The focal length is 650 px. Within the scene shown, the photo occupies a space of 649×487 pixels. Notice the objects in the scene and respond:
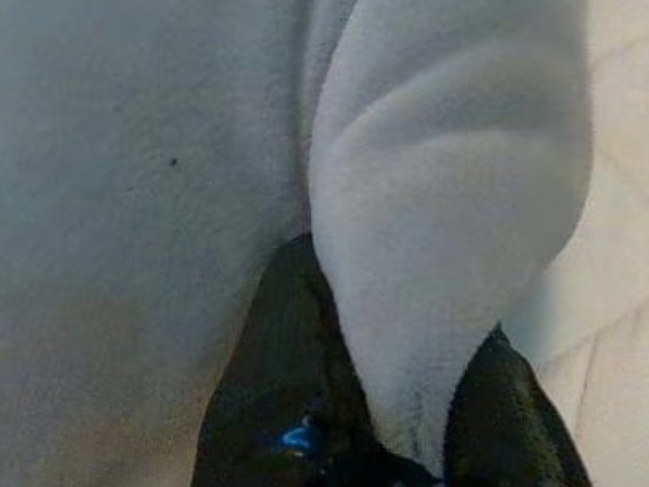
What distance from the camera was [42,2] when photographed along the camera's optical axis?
93 millimetres

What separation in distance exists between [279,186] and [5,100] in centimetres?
3.9

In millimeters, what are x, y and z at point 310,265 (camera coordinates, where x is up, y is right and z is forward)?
(-3, -2, 76)

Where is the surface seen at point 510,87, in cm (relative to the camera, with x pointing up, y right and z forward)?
(2.1, 2.5, 9.0)

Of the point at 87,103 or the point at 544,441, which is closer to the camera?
the point at 544,441

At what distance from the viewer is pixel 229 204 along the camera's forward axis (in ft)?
0.299

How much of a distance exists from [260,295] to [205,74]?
3.7 centimetres

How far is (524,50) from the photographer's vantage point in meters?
0.096

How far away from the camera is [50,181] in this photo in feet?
0.282

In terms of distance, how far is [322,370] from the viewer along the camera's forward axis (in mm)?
63

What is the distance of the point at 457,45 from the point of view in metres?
0.091

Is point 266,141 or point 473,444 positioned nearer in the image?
point 473,444

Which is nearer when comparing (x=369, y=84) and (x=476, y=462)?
(x=476, y=462)

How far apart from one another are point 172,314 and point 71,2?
48 mm

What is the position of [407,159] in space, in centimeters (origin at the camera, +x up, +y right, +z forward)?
(1.0, 1.0, 7.9)

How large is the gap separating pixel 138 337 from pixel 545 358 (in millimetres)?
160

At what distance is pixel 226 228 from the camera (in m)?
0.090

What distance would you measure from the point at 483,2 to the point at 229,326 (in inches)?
2.31

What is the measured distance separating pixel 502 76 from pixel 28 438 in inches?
2.99

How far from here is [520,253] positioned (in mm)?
75

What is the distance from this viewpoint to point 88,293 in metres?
0.084
